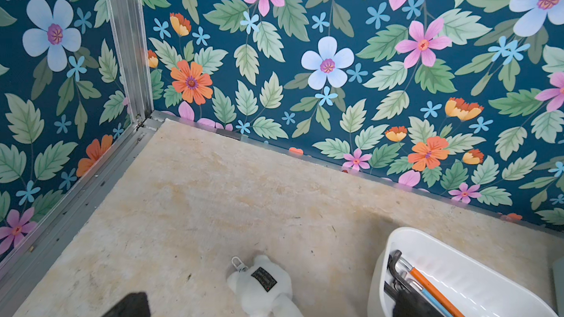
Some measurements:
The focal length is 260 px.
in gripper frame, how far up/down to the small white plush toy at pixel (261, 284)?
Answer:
It's 189 millimetres down in the gripper's frame.
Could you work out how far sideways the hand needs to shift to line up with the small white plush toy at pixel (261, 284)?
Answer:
Best guess: 20 millimetres to the left.
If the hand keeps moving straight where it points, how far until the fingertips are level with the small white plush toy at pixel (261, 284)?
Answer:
Around 158 millimetres to go.
